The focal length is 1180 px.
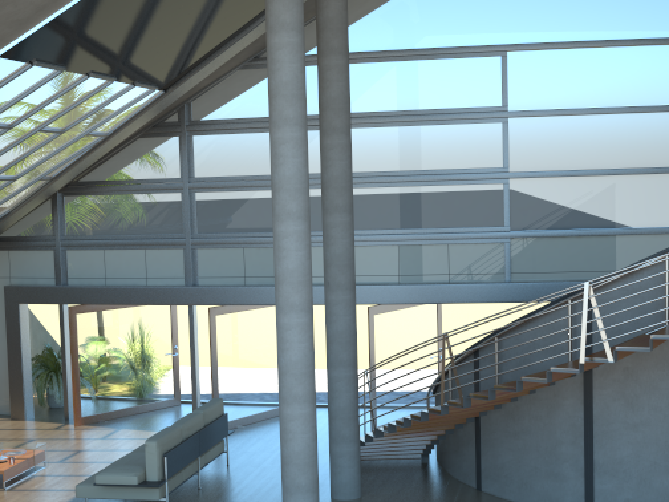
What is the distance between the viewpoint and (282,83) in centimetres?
1160

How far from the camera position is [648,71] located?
56.8 ft

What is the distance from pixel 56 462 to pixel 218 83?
6.28 m

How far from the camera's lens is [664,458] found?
1255 cm

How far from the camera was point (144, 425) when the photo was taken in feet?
62.3

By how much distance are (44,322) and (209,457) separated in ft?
67.8

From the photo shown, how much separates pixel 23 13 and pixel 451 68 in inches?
303

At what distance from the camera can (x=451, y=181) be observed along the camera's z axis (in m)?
17.7

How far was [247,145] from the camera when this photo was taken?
1832 centimetres

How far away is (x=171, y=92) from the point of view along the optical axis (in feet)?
56.0

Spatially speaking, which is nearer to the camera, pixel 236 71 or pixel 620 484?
pixel 620 484

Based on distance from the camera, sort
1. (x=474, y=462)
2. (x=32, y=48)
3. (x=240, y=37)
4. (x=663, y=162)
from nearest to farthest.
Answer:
(x=32, y=48)
(x=474, y=462)
(x=240, y=37)
(x=663, y=162)

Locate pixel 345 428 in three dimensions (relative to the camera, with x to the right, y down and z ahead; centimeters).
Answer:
(14, 213, 1409)

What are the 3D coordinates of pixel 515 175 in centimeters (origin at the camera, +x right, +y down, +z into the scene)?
(268, -111, 1751)

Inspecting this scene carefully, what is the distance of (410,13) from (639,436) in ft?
25.4

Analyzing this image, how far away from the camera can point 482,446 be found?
14315 mm

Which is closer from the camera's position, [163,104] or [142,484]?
[142,484]

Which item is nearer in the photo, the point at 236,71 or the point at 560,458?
the point at 560,458

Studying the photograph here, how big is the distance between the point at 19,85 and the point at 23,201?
555 centimetres

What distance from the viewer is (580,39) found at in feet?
57.1

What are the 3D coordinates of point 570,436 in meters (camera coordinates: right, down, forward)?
(2.64, 2.08, 13.16)

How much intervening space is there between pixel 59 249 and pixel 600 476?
33.6 ft

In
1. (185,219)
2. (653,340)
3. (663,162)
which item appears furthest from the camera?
(185,219)
